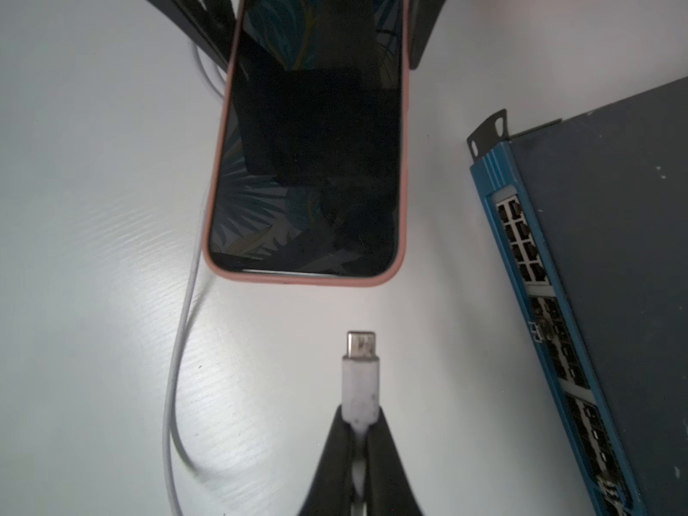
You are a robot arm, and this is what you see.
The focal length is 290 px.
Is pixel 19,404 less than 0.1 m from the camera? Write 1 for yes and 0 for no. 0
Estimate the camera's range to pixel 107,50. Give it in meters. 0.218 m
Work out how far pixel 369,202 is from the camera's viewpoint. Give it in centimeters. 9.8 cm
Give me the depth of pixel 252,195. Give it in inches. 4.0 in
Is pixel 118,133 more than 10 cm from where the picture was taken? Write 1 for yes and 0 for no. 1
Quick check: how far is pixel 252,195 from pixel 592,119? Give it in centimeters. 22.3 cm
